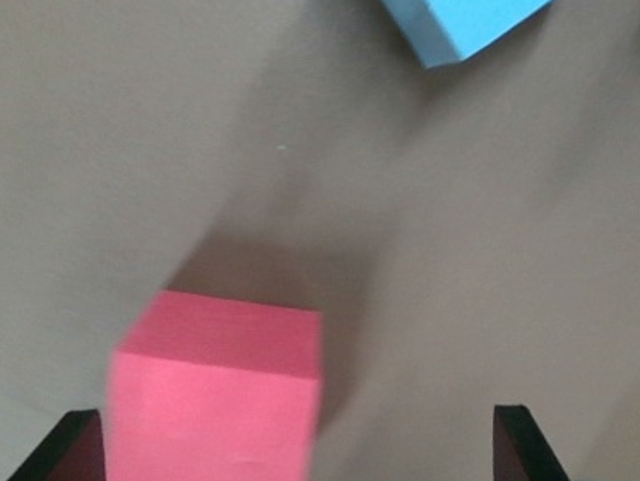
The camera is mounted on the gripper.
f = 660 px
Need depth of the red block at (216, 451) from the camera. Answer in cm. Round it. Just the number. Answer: 20
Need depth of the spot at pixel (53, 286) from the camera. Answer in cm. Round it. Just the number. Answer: 25
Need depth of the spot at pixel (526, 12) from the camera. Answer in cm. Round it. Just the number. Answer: 17
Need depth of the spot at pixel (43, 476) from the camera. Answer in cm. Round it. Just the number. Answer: 13
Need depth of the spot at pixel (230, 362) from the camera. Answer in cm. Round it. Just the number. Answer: 20
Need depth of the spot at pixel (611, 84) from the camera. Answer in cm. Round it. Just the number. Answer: 24
